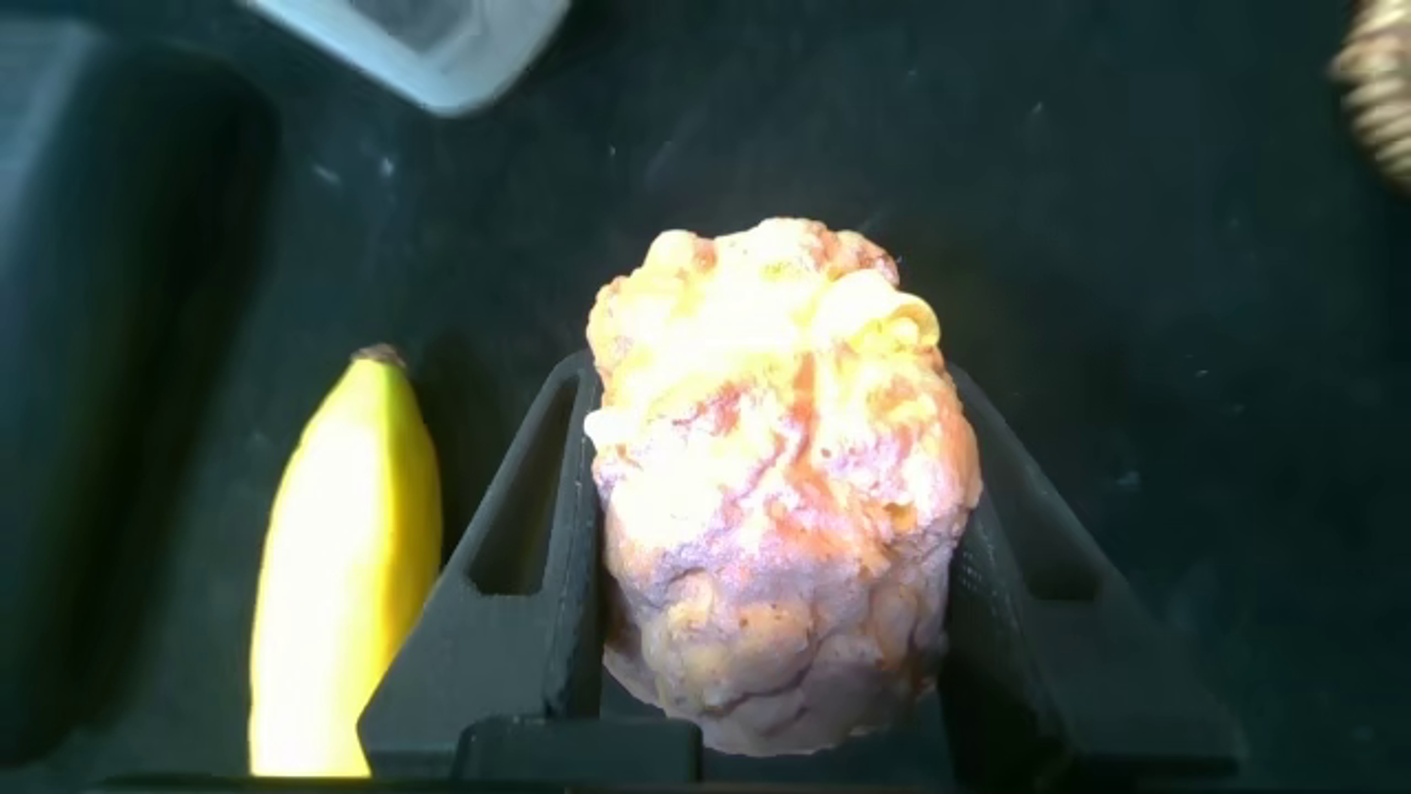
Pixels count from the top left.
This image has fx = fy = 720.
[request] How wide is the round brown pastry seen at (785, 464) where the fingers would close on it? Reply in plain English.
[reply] That'd be about 5 centimetres.
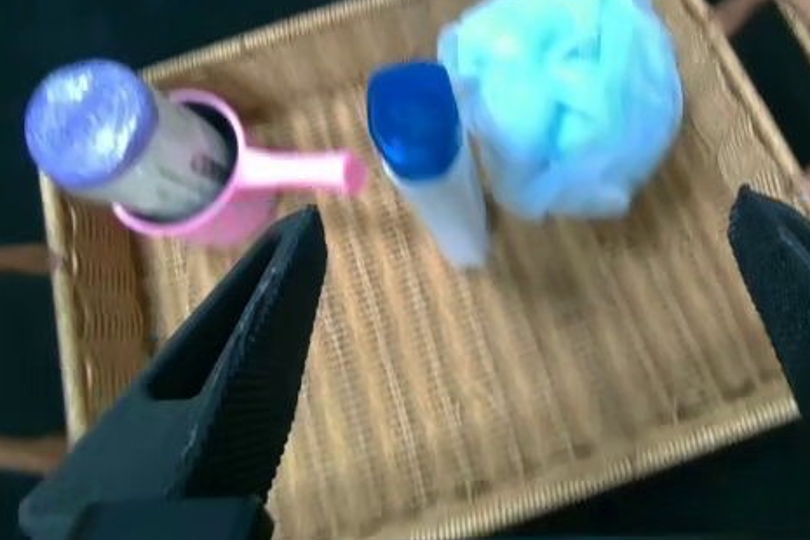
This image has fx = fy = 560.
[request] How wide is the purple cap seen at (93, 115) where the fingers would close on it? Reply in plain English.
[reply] That'd be about 6 centimetres.
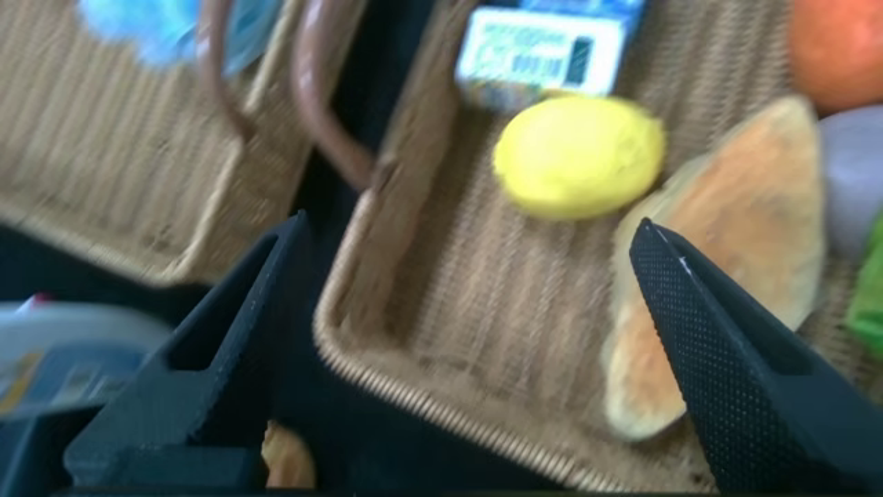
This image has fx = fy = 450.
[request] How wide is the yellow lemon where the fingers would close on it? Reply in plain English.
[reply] That'd be about 8 centimetres.
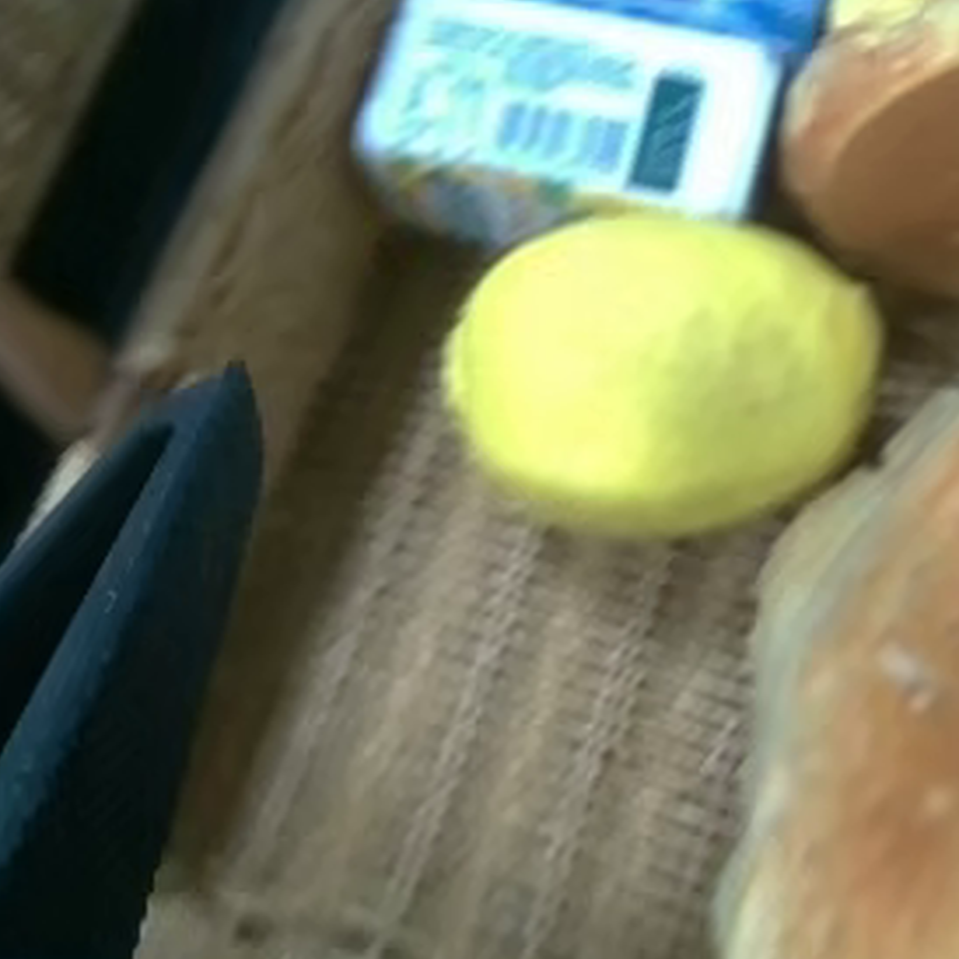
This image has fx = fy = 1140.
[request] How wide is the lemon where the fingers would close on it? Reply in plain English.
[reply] That'd be about 8 centimetres.
